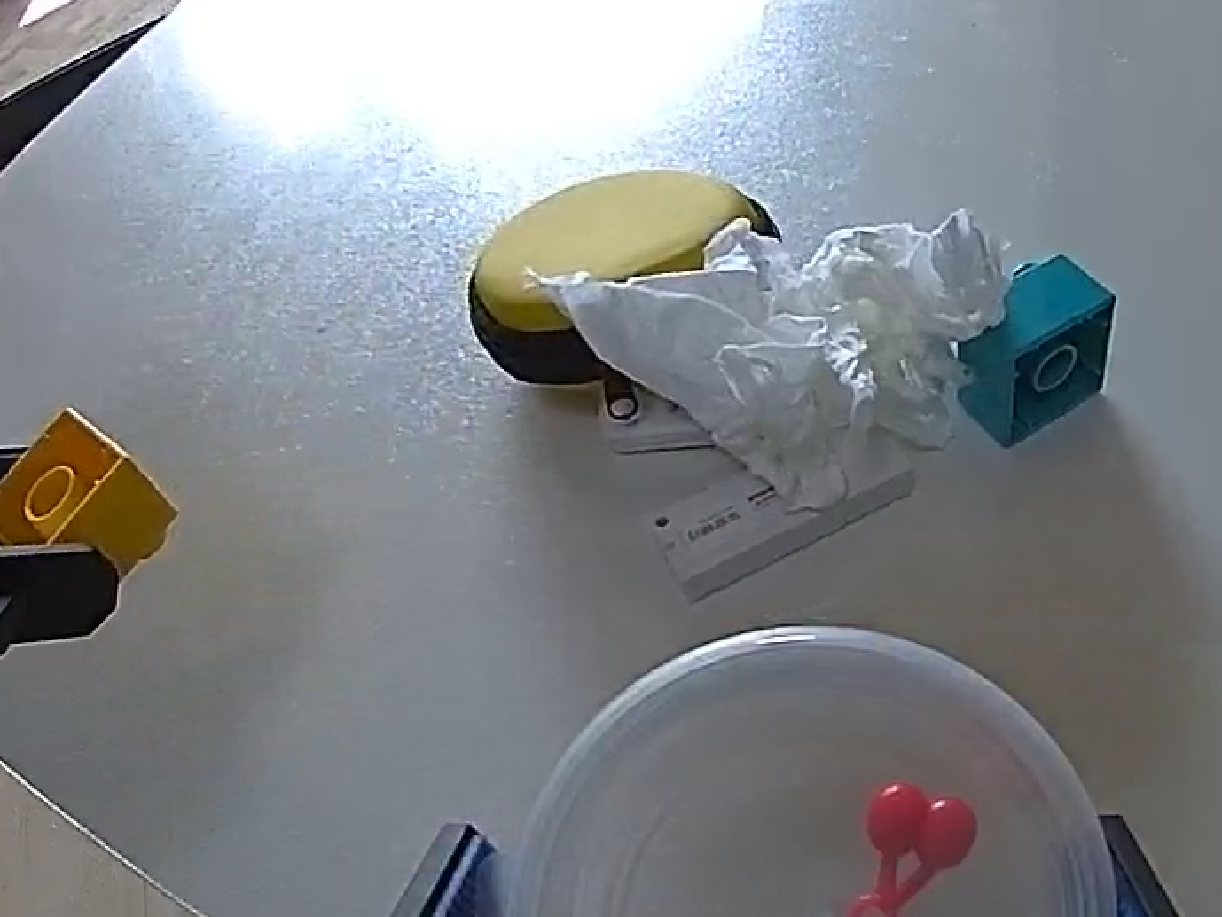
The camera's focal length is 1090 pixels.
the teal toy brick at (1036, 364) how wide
Roughly 4.2 centimeters.
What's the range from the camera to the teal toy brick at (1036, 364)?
Roughly 23.2 centimeters.
